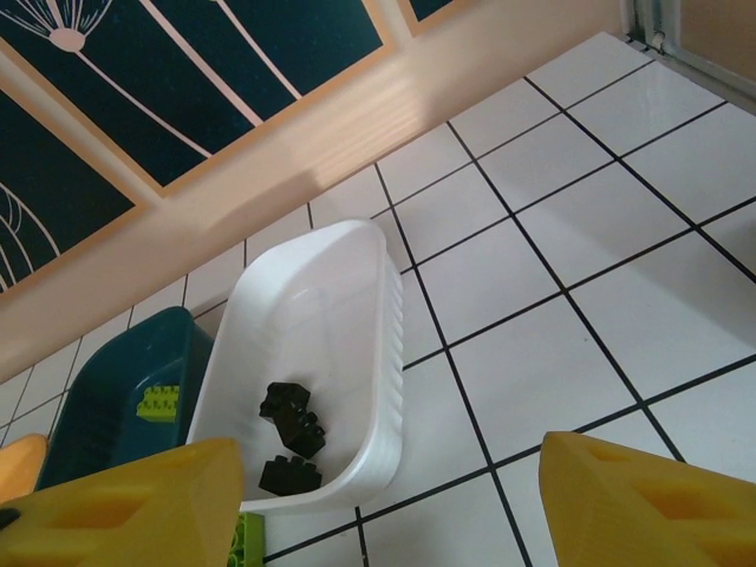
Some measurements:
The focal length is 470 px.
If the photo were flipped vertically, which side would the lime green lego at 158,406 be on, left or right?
Left
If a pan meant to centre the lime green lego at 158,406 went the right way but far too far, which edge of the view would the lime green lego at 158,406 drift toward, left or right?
Right
